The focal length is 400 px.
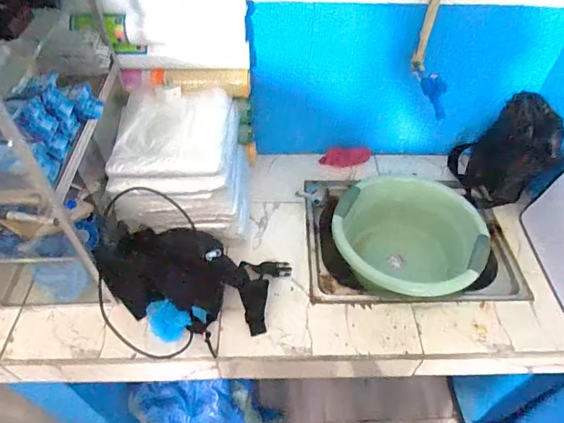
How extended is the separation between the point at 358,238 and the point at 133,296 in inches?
23.58

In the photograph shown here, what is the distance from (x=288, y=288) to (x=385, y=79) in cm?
61.0

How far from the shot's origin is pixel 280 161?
1.11 meters

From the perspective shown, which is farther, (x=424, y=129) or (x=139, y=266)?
(x=424, y=129)

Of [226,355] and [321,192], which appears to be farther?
[321,192]

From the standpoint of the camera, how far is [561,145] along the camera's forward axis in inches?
35.43

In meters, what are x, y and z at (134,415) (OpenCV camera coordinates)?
(-0.416, 0.577, 1.144)

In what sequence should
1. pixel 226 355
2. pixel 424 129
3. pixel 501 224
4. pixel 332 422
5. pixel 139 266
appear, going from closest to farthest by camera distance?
pixel 226 355 < pixel 139 266 < pixel 501 224 < pixel 424 129 < pixel 332 422

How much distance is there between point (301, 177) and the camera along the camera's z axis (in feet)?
3.51

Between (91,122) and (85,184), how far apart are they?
0.411ft

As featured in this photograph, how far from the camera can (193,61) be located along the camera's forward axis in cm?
88.7

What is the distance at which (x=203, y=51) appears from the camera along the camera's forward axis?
0.87m

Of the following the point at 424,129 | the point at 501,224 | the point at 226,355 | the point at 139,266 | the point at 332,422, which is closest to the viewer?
the point at 226,355

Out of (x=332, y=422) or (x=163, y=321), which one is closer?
(x=163, y=321)

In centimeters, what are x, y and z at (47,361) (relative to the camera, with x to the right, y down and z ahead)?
(-43.8, 28.0, 76.0)

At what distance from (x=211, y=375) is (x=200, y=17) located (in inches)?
28.48

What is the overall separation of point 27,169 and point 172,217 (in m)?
0.33

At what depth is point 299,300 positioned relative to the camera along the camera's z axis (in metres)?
0.85

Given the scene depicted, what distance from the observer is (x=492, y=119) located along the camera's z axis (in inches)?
41.86

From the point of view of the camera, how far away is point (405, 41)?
985 mm

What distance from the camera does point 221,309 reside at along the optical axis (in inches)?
32.43

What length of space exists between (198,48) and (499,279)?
844 mm

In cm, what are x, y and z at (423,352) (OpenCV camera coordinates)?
(27.8, 27.7, 78.0)
